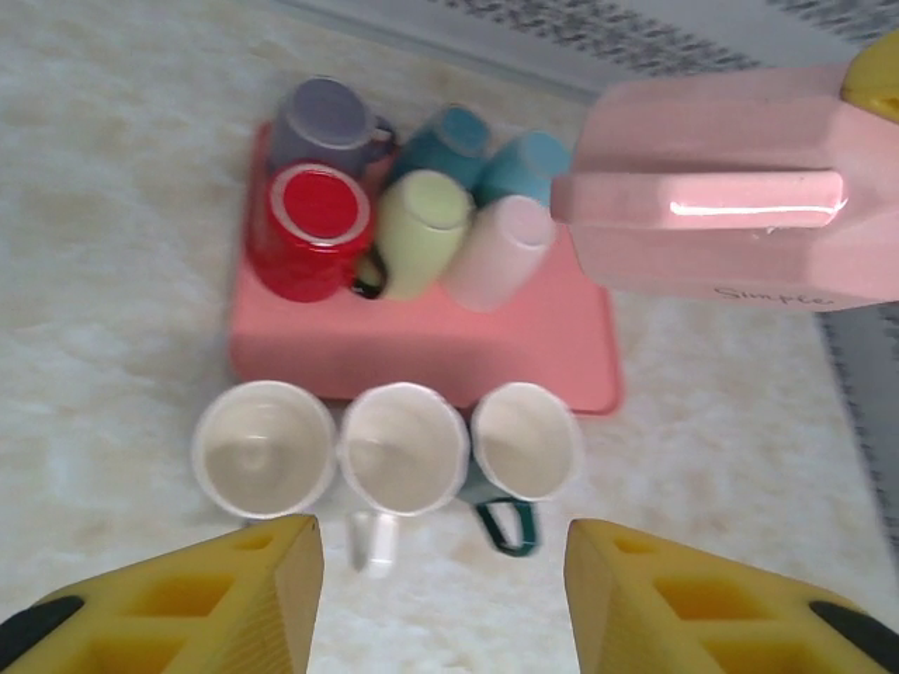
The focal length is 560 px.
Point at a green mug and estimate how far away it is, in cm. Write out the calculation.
Pixel: (523, 428)
Edge pixels: (481, 523), (547, 391)
Size in pixels = sqrt((547 - 481)^2 + (523 - 391)^2) = 148 px
Physical size ≈ 11.5 cm
Depth = focal length * physical size / size in pixels = 560 * 11.5 / 148 = 43.5 cm
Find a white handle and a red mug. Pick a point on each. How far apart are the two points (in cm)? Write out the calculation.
White handle: pixel (372, 530), depth ≈ 33.4 cm
Red mug: pixel (313, 223), depth ≈ 40.4 cm
Gap across the image ≈ 20.7 cm
Depth gap = 40.4 - 33.4 = 7.0 cm
Straight-line distance = sqrt(gap across the image^2 + depth gap^2) = sqrt(20.7^2 + 7.0^2) = 21.9 cm
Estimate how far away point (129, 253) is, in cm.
43.3
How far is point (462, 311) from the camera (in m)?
0.532
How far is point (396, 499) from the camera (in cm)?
36.0
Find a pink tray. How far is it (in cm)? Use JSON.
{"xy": [339, 347], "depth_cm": 47.1}
